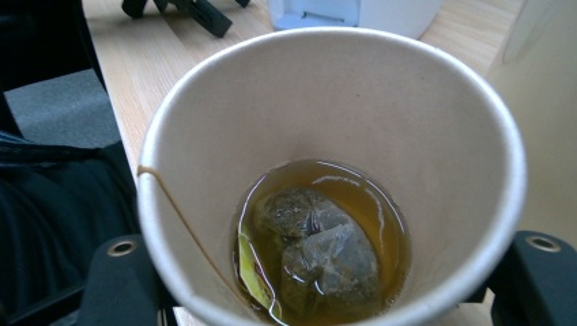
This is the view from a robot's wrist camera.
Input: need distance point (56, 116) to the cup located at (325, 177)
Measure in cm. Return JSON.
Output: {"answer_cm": 155.7}
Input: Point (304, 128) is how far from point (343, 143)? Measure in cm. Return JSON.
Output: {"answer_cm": 2.1}
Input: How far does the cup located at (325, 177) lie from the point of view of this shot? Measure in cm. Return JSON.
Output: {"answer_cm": 14.3}
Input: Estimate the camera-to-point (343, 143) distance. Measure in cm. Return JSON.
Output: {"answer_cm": 14.1}
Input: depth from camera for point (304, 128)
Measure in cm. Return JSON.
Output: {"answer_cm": 13.6}
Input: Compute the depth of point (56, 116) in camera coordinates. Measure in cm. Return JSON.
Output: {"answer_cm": 128.7}
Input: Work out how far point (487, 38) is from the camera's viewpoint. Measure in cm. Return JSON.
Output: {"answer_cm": 28.8}
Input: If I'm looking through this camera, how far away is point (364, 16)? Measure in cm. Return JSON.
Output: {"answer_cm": 24.7}
